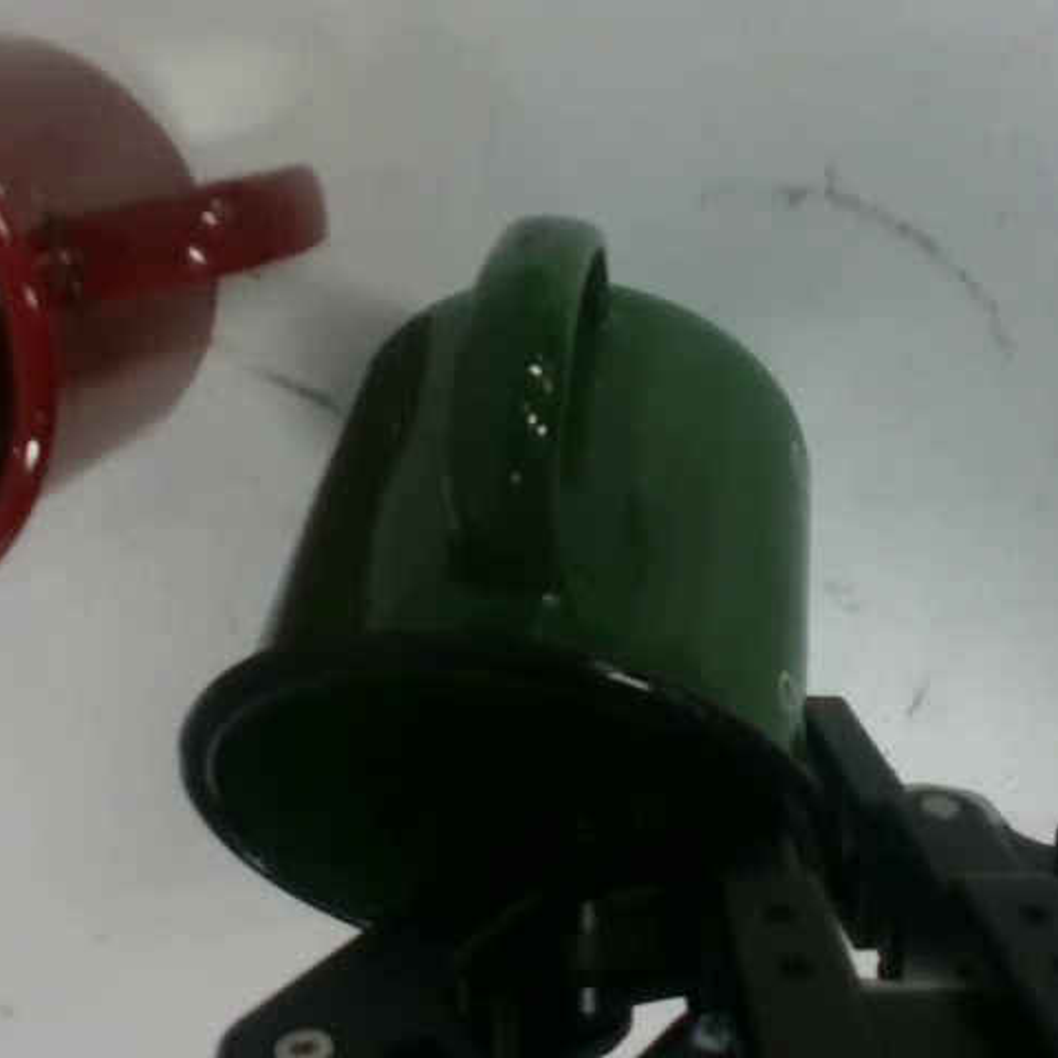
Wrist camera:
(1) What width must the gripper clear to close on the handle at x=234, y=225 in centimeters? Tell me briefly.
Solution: Around 1.3cm across.
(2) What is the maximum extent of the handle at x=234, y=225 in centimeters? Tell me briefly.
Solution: 4.8cm or so.
